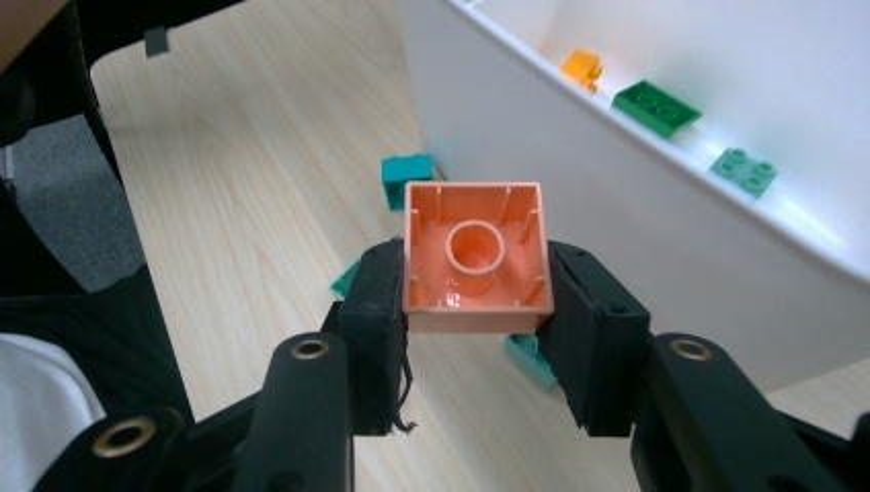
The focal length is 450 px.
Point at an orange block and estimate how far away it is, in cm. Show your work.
Location: (479, 292)
Edges: (478, 183), (478, 331)
Size in the image = 331 − 183 = 148 px
True size ≈ 3.3 cm
Distance = focal length × true size / size in the image = 450 × 3.3 / 148 = 10.0 cm
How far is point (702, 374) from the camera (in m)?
0.062
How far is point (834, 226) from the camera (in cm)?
25.1
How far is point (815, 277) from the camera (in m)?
0.105
